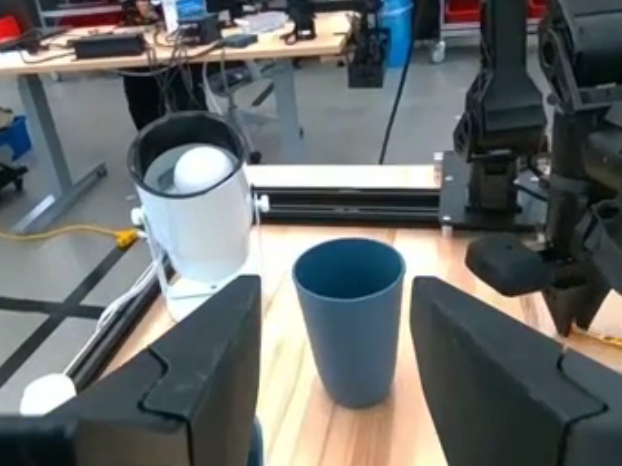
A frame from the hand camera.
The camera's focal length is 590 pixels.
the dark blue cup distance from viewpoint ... 0.481m.
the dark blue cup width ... 0.068m.
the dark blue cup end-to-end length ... 0.135m.
